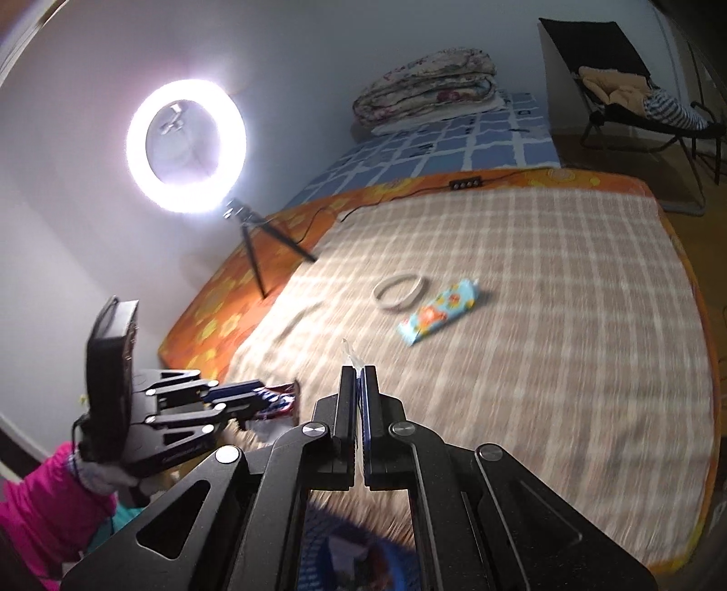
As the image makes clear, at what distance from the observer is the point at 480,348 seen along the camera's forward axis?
26.2cm

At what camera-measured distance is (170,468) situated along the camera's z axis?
135 mm

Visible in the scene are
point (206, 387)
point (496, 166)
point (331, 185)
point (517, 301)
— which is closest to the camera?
point (206, 387)

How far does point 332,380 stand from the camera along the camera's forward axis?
1.048 feet

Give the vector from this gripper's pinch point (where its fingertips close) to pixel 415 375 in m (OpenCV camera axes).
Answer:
(0.058, 0.039, 0.147)

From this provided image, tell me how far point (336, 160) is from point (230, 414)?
4.332 ft

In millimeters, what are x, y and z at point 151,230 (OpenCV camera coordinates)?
(-644, -222, 681)

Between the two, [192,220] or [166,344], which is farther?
[192,220]

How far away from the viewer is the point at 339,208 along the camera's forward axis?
69.0cm

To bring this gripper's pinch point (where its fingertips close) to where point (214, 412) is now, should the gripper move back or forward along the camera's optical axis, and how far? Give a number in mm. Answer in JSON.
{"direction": "forward", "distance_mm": 66}

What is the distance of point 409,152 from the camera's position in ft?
2.808

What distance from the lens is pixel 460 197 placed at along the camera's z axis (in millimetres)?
450

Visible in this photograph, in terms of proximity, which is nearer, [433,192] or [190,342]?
[433,192]

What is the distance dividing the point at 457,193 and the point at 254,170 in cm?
82.5

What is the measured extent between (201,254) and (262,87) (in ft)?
2.533

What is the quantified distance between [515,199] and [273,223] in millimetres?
739

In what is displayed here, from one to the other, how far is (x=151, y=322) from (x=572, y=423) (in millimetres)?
984

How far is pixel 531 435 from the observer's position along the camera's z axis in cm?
18.2

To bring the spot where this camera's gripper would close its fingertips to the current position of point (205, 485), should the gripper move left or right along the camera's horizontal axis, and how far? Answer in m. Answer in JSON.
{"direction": "left", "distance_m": 0.040}

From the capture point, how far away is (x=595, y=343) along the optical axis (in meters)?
0.199

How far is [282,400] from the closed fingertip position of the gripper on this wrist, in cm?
10.9

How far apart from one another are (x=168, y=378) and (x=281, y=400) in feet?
0.408

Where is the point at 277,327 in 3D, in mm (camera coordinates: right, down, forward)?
(-129, 41, 438)

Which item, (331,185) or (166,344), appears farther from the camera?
(331,185)

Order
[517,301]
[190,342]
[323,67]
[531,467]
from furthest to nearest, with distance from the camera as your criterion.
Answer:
[323,67]
[190,342]
[517,301]
[531,467]

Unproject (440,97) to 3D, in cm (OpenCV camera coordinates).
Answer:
(37.0, -91.2, 96.8)

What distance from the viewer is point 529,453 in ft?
0.568
